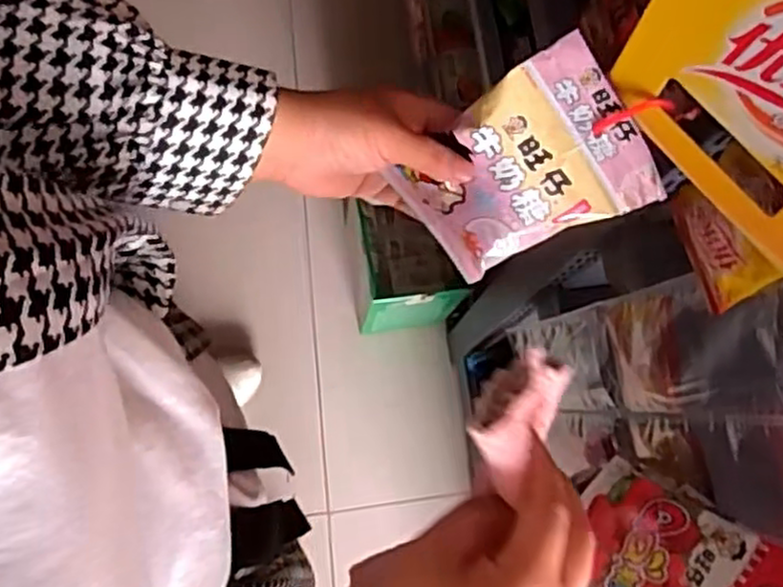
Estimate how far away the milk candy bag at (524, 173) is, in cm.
44.9
